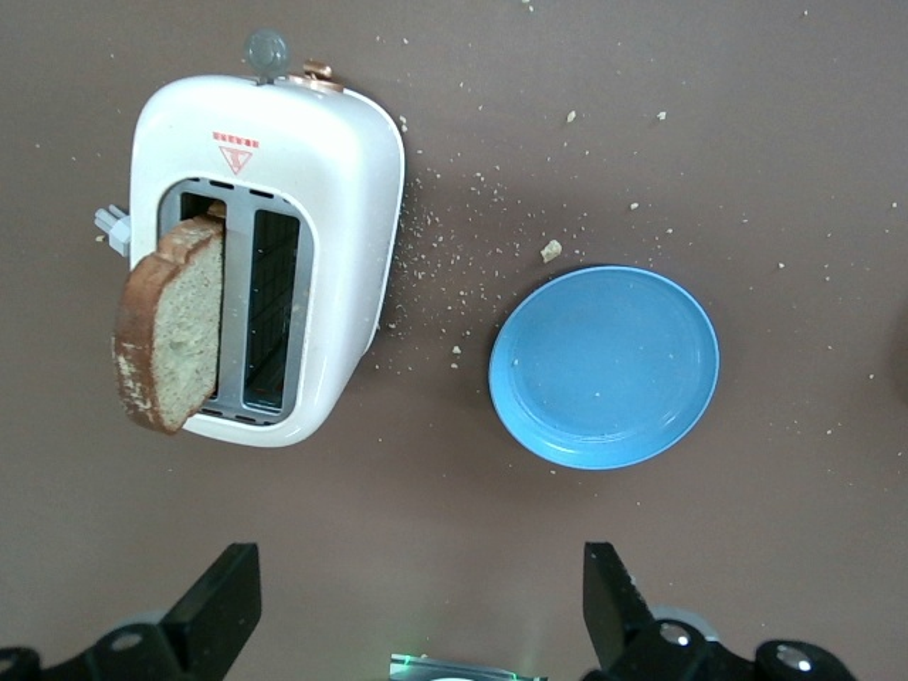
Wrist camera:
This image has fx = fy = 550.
From the image, the width of the blue plate is estimated at 7.8 inches.
